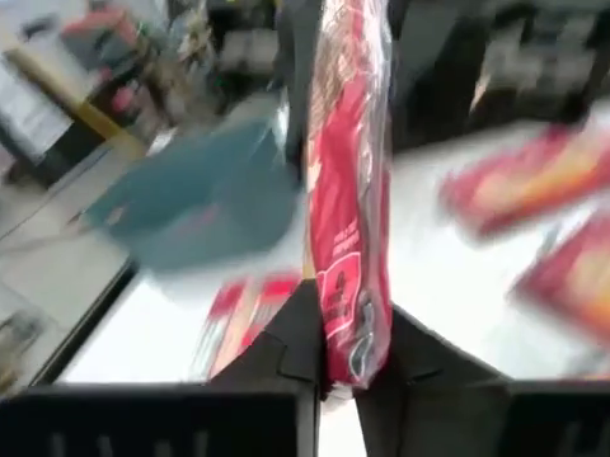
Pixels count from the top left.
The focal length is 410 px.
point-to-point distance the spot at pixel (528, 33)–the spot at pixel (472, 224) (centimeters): 23
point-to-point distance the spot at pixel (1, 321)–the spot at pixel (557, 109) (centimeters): 330
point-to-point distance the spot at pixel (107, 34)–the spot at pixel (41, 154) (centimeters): 205
